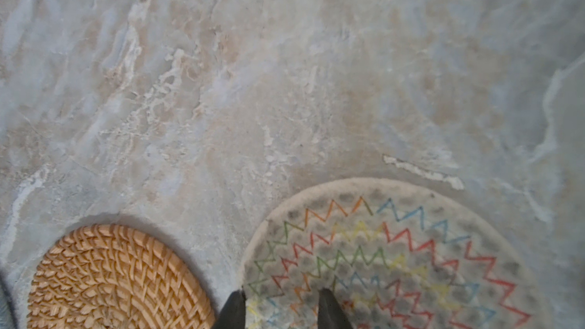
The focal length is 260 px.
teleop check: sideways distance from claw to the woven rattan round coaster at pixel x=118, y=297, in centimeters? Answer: left: 7.4 centimeters
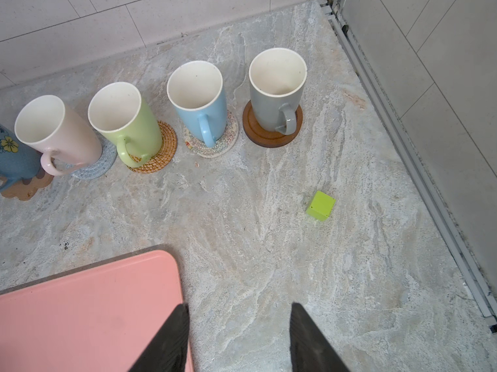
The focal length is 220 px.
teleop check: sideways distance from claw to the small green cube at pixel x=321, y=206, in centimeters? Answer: right: 12.5 centimeters
